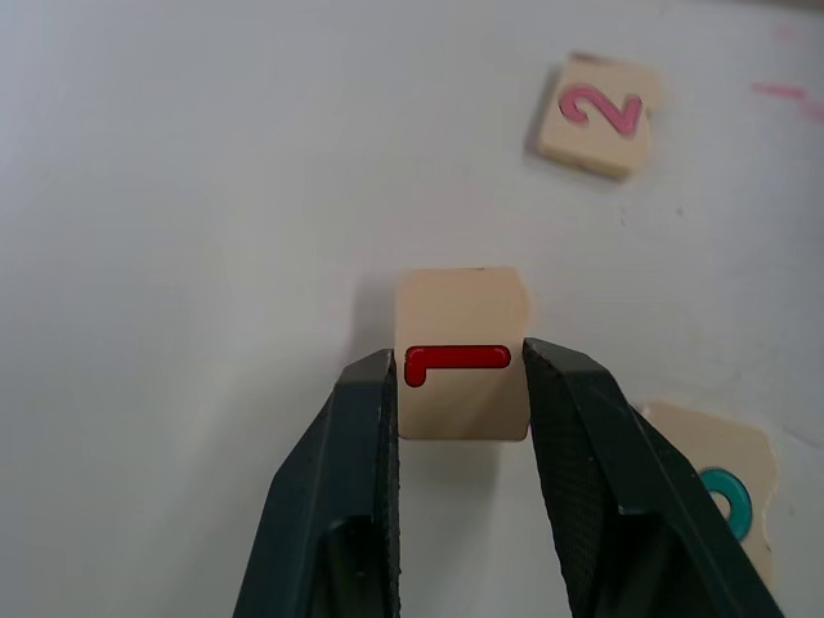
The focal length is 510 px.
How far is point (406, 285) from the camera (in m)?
0.107
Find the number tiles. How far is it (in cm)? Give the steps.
Position in the image: (464, 374)
Edges: (460, 439), (462, 268)
Apparent size = √((462 − 460)² + (439 − 268)²) = 171 px
Actual size ≈ 3.5 cm
Depth = focal length × actual size / apparent size = 510 × 3.5 / 171 = 10.4 cm
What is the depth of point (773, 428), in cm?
11.4
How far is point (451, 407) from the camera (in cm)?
9.8
